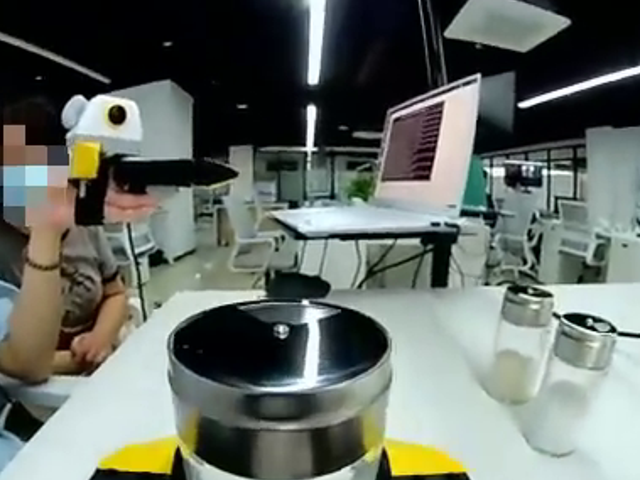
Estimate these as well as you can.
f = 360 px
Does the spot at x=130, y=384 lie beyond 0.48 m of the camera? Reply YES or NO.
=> NO.
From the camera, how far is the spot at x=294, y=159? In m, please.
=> 5.328 m.
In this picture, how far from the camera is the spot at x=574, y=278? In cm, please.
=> 295.6 cm.
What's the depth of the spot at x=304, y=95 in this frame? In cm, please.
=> 524.1 cm.
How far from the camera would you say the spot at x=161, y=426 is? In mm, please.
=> 205 mm.
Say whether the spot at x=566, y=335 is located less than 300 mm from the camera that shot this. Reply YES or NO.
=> YES.
